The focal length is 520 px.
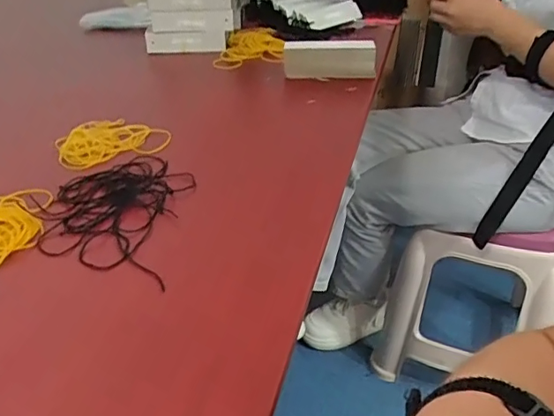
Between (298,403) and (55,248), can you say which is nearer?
(55,248)

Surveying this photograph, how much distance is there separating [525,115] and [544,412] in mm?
807

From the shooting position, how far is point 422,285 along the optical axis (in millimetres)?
1150

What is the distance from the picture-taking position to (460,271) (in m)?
1.54

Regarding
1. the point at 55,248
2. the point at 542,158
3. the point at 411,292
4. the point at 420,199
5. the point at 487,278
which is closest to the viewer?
the point at 55,248

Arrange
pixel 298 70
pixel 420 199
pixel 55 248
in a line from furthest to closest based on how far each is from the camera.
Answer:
pixel 420 199 > pixel 298 70 > pixel 55 248

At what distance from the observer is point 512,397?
260 millimetres

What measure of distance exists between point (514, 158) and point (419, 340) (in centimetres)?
48.3

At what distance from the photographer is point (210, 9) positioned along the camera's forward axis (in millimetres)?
821

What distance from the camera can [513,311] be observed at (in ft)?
4.95

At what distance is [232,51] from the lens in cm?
84.6

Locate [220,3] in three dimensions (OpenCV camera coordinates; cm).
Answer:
(-8.9, -32.2, 81.2)

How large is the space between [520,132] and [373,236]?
36.4cm

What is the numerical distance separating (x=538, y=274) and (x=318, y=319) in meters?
0.57

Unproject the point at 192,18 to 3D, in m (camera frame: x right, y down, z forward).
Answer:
(-0.135, -0.304, 0.825)

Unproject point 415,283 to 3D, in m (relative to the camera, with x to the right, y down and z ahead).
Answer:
(0.313, 0.171, 1.170)

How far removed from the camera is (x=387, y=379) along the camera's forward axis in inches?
50.48

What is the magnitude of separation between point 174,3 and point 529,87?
65.4 centimetres

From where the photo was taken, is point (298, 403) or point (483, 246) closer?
point (483, 246)

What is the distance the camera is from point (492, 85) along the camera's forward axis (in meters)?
1.03

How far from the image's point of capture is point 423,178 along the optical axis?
101.5 centimetres

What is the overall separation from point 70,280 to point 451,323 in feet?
4.09

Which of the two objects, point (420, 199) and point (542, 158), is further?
point (420, 199)
